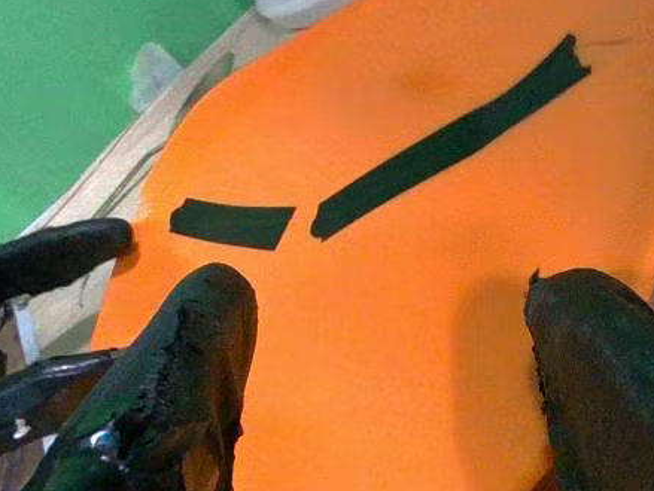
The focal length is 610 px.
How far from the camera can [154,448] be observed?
6.2cm

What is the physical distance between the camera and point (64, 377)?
0.202 metres

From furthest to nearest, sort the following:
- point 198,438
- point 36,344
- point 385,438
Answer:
point 36,344 → point 385,438 → point 198,438

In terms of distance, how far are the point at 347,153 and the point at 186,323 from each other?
0.157 m

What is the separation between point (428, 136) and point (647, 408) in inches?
5.70

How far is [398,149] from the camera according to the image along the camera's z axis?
20.5cm

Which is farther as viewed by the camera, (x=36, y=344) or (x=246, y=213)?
(x=36, y=344)

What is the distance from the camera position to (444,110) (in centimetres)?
19.7

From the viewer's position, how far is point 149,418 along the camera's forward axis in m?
0.064

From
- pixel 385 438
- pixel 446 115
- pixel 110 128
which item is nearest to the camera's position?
pixel 385 438

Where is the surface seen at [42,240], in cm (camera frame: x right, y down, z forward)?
(-12.0, -0.2, 25.9)

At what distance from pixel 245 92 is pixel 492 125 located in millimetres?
149

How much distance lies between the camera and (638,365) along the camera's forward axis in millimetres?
67

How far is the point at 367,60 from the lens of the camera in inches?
9.57

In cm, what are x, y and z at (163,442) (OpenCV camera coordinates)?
(-1.7, 2.0, 6.3)

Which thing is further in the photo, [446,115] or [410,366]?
[446,115]

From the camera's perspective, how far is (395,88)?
0.223 meters

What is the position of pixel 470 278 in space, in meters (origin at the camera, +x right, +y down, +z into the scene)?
(0.035, 0.008, 0.147)

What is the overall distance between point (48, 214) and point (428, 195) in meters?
0.359

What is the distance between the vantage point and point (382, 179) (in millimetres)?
204

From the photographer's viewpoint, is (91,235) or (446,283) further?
(91,235)

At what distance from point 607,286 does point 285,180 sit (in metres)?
0.178

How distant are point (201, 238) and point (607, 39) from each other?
177 mm
